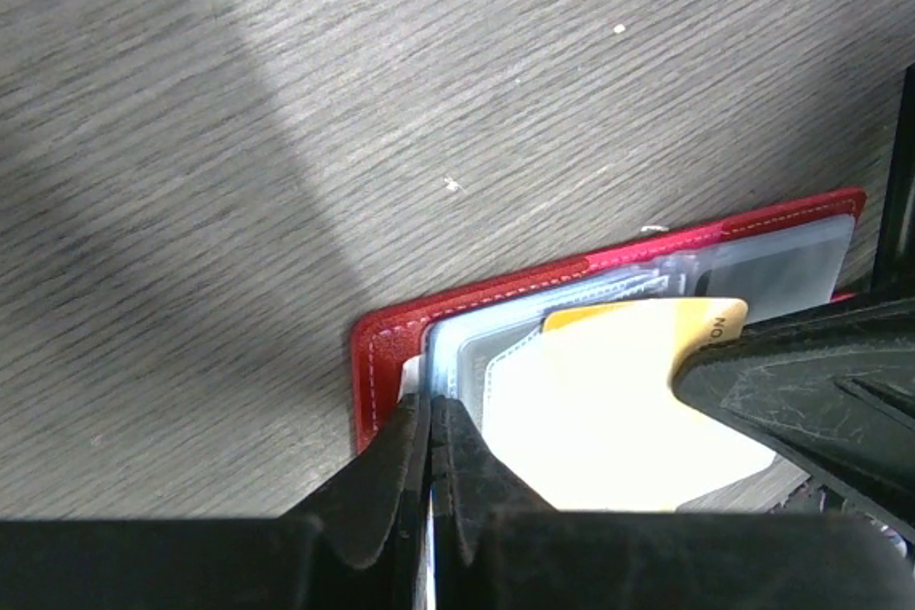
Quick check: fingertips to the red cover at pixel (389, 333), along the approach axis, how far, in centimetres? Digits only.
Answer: 0.5
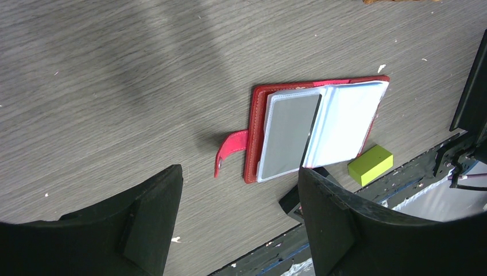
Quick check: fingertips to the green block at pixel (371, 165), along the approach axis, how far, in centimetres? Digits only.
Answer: 9.0
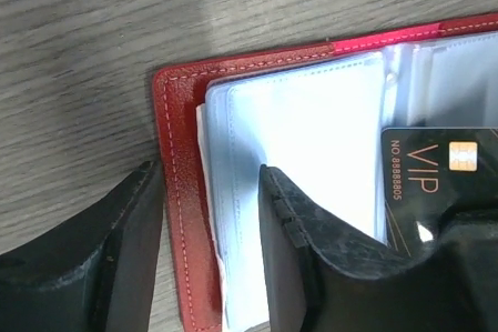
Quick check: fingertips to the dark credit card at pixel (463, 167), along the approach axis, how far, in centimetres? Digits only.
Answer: 0.9
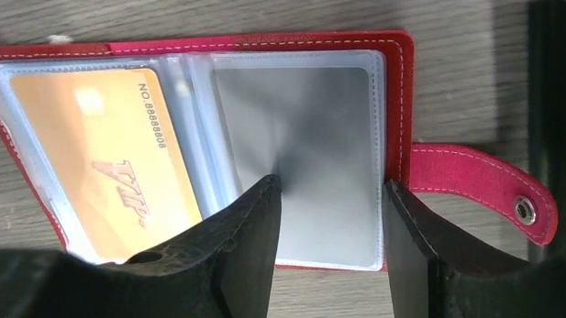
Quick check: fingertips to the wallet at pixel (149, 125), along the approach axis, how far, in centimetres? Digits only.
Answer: 1.4
